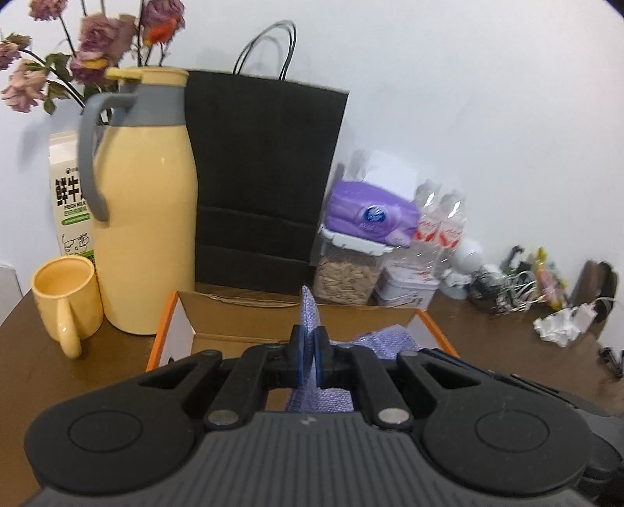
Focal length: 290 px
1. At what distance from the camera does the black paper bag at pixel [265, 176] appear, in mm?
Roughly 398 mm
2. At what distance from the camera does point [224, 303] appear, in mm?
Roughly 328 mm
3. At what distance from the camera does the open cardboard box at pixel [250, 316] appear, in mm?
Roughly 345 mm
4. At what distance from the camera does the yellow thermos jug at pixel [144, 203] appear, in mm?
Roughly 255 mm
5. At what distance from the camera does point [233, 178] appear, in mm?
Roughly 398 mm
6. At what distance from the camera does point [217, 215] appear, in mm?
Roughly 418 mm
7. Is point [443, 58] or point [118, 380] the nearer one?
Point [118, 380]
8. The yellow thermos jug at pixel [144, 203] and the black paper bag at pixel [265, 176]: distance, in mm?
Roughly 187 mm
